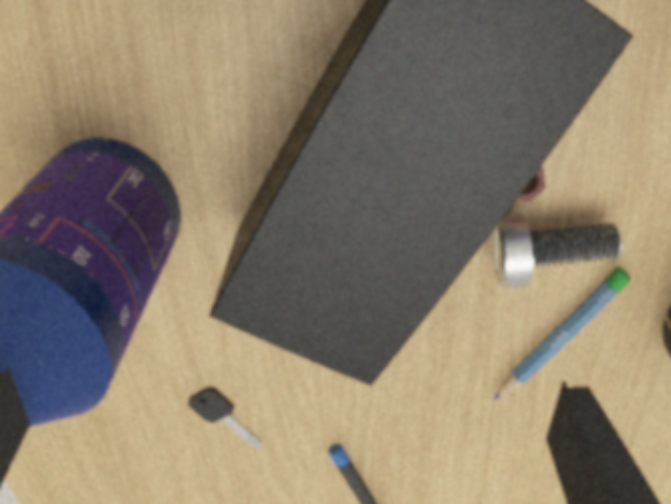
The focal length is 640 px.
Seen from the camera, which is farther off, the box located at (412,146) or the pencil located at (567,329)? The pencil
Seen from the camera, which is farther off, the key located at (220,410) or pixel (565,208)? The key located at (220,410)
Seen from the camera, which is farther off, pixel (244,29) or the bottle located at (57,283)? Pixel (244,29)
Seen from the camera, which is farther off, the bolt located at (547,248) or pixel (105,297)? The bolt located at (547,248)
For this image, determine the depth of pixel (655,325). ~29.2 cm
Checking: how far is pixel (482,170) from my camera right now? ~18.4 cm
